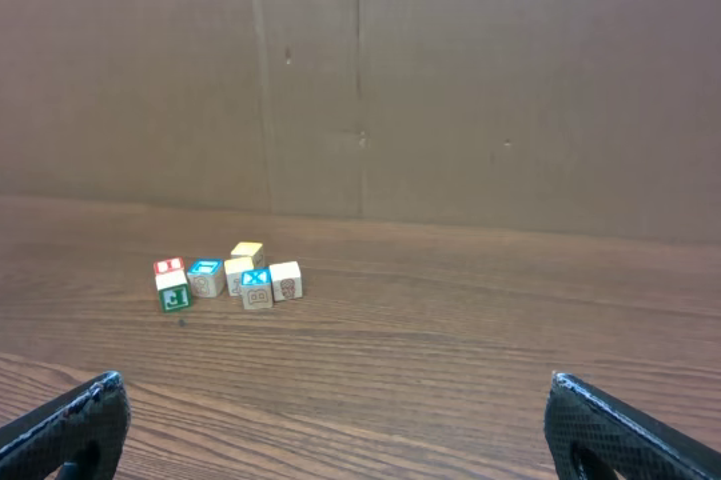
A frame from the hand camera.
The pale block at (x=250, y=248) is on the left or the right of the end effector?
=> left
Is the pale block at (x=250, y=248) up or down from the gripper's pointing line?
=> down
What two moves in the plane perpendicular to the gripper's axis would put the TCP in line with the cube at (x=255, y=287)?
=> left by 3.2 in; down by 6.2 in
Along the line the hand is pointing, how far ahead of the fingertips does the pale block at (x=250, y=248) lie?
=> 15.3 in
